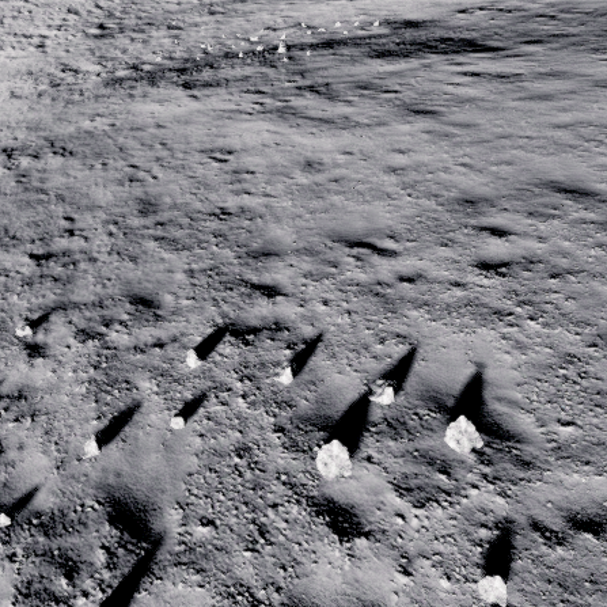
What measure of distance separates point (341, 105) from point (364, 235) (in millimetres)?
7815

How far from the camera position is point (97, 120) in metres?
17.3

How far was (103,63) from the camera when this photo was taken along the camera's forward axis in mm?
25823

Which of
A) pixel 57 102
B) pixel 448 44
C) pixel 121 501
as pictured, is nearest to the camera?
pixel 121 501

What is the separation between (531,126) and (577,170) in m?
2.45

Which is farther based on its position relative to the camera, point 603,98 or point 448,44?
point 448,44

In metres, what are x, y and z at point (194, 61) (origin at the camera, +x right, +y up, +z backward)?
(-5.65, 12.31, -22.96)

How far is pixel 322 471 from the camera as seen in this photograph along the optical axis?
4.77 metres

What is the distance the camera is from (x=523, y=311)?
20.9 feet

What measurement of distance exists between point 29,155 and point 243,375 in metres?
14.1

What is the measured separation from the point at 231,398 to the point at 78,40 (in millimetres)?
35311

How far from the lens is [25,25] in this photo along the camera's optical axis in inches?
1364

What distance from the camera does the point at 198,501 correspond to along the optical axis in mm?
4699

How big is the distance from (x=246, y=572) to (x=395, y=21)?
83.1 feet

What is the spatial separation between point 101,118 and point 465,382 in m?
17.6

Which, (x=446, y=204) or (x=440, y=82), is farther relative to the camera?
(x=440, y=82)

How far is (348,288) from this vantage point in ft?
23.9

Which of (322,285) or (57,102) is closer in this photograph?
(322,285)

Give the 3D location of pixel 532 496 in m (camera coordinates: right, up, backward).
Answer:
(2.28, -1.94, -4.35)

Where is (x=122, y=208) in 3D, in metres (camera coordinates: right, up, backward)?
(-4.57, 2.36, -10.88)

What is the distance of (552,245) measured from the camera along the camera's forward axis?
24.4 feet

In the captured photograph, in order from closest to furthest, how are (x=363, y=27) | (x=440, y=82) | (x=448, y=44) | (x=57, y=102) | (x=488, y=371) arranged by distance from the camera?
(x=488, y=371), (x=440, y=82), (x=448, y=44), (x=57, y=102), (x=363, y=27)

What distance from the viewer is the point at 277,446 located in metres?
5.14
